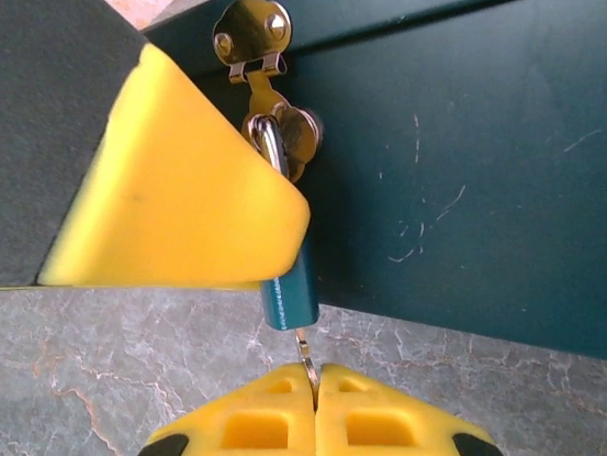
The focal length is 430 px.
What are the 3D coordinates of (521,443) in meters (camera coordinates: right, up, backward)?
(0.074, -0.073, -0.142)

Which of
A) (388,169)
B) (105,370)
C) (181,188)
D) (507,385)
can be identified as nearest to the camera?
(181,188)

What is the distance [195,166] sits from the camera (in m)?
0.062

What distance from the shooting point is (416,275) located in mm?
85

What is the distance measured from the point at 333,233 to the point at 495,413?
10.7cm

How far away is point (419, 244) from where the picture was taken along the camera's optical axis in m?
0.082

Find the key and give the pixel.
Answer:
[308, 358]

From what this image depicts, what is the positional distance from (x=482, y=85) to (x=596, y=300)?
39 millimetres

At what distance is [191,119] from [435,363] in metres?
0.146

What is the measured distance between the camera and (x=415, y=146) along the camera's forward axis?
0.077 metres

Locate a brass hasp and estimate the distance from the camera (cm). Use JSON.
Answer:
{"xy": [250, 31], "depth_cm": 8.9}

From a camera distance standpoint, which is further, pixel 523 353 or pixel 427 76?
pixel 523 353

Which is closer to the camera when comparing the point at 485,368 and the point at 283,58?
the point at 283,58

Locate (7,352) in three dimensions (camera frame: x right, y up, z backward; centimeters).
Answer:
(-21.5, -9.0, -31.7)

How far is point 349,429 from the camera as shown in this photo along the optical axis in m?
0.071

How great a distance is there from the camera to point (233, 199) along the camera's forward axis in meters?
0.067

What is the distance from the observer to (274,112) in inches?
3.51

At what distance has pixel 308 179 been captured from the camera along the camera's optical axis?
9.2cm

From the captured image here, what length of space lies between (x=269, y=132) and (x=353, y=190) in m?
0.020
